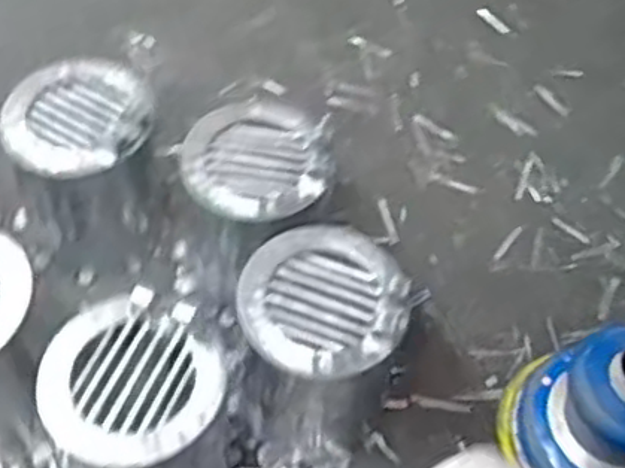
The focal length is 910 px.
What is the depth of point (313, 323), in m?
0.466
